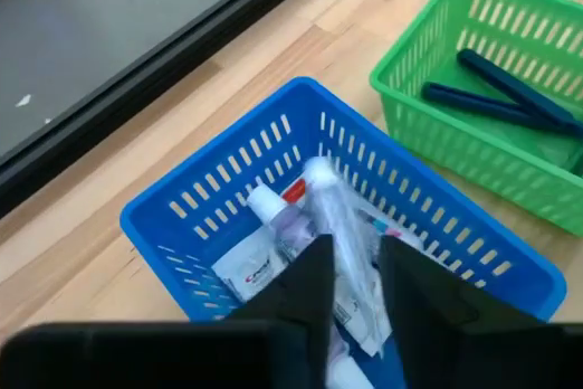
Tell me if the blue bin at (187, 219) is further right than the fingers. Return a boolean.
False
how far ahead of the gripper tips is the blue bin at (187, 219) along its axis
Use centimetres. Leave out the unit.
6.6
